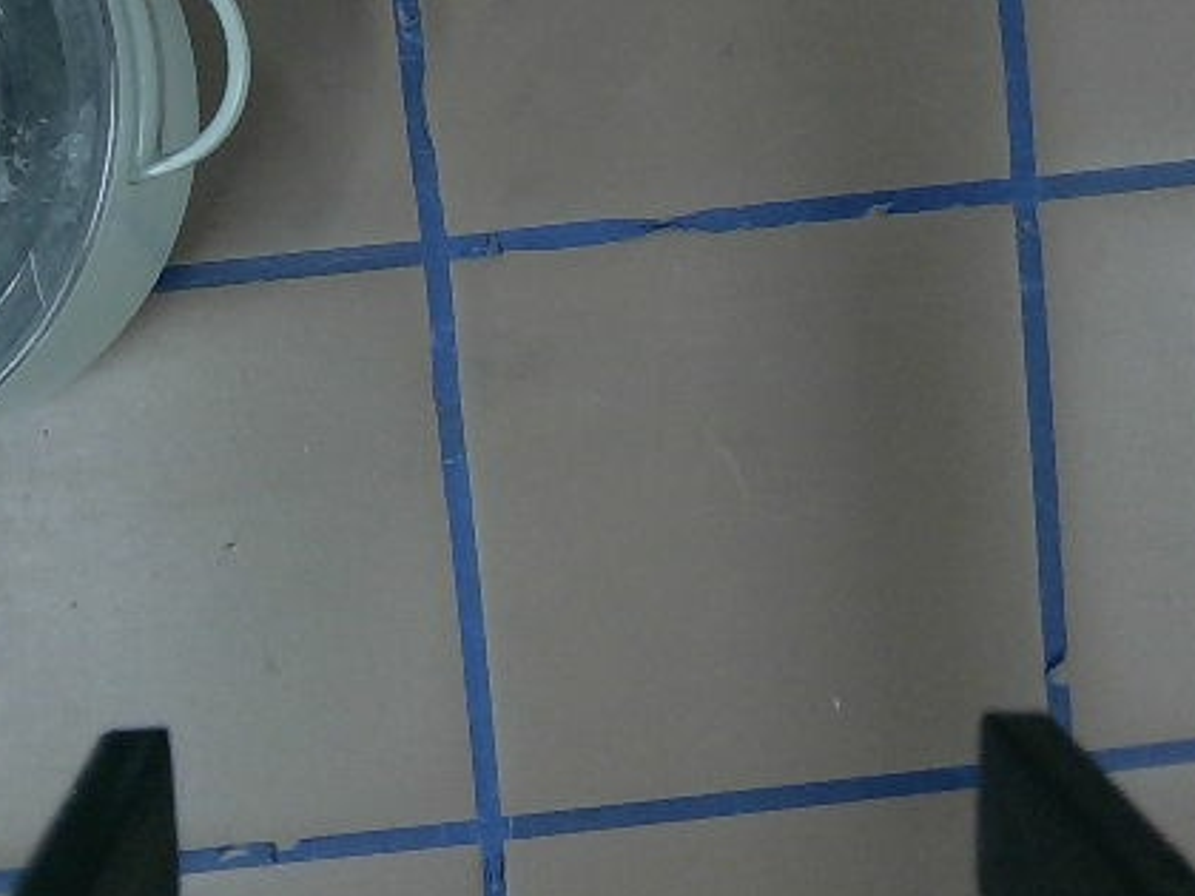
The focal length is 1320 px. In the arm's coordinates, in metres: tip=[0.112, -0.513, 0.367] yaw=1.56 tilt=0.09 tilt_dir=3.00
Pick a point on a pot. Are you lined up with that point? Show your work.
Pot: pixel (137, 231)
Going straight down, the gripper lands at: (494, 409)
Offset right in the image ~ -0.115 m
Offset up in the image ~ 0.071 m
Image right, in the arm's axes = (cos(yaw), sin(yaw)) = (cos(1.56), sin(1.56)) = (0.011, 1.000)
Image up, in the arm's axes = (-sin(yaw), cos(yaw)) = (-1.000, 0.011)
Move = offset right * image right + offset up * image up = -0.115 * (0.011, 1.000) + 0.071 * (-1.000, 0.011) = (-0.072, -0.114) m
Goal = tip + move = (0.112, -0.513) + (-0.072, -0.114) = (0.040, -0.627) m
Length of the move = sqrt((-0.072)**2 + (-0.114)**2) = 0.135 m
Lined up (within 0.02 m)? 0.135 >= 0.02, so no
